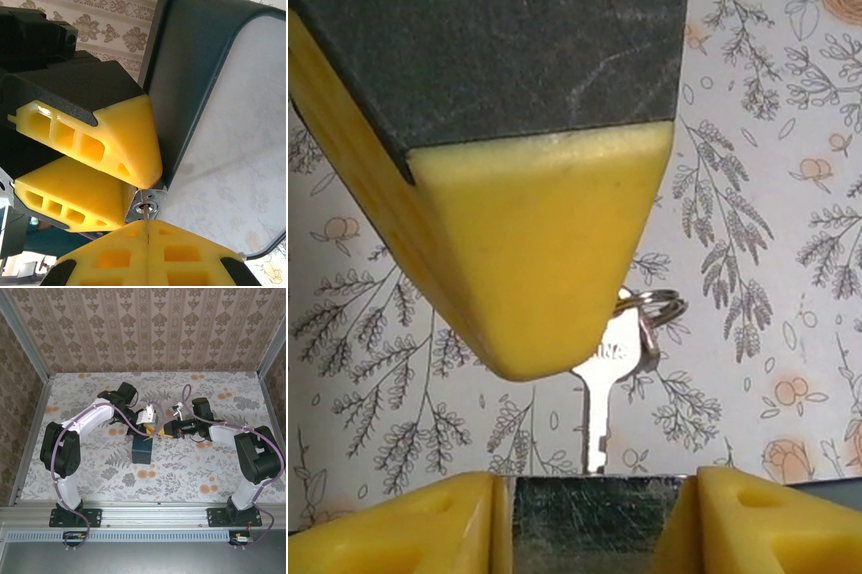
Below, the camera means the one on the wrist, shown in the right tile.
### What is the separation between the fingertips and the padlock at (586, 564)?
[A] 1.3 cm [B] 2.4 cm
A

